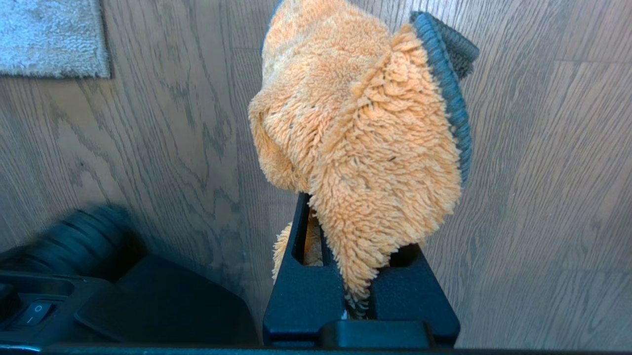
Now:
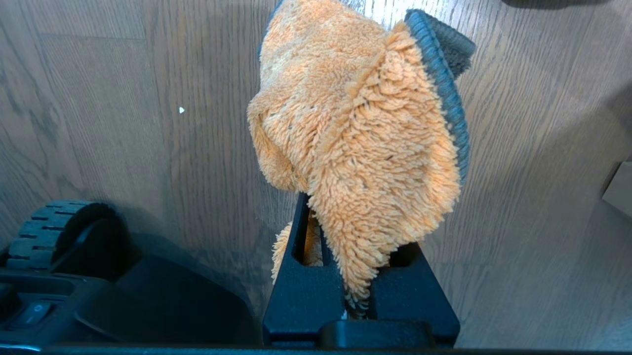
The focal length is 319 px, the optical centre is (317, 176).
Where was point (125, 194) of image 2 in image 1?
[281, 205]
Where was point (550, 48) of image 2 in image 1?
out of view
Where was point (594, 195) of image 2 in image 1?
out of view
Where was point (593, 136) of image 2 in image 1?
out of view
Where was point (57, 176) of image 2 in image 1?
[214, 188]
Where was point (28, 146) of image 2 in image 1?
[193, 158]
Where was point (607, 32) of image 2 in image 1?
out of view
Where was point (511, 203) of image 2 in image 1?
out of view
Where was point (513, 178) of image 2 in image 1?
out of view
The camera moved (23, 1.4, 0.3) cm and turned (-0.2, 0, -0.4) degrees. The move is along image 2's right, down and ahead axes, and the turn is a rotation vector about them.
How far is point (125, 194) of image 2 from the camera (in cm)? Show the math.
Same point in image 1: (281, 205)
Lens distortion: small
Without the rotation = (281, 205) rotated by (0.2, 0, 0.4) degrees = (281, 204)
Shift in x = 281 − 125 = 156 px
Pixels from centre = 281 − 317 = -36 px
Depth = (focal length × move right − pixels from centre × move ahead) / shift = (319 × 23 − (-36) × 0.3) / 156 = (7337 − (-10.8)) / 156 = 7347.8 / 156 = 47.1 cm
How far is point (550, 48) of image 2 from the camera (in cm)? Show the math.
Same point in image 1: out of view, so can't triangulate
Estimated depth ≈ 37.1 cm
